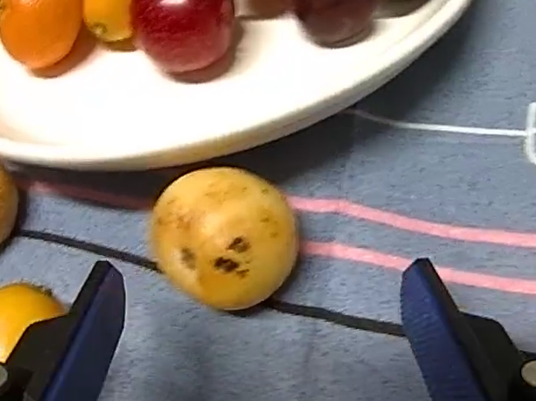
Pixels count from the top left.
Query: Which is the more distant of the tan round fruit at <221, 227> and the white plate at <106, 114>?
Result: white plate
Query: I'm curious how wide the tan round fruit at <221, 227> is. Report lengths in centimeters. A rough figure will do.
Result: 4
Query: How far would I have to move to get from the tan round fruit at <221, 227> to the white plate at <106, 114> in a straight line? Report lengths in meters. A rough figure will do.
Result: 0.09
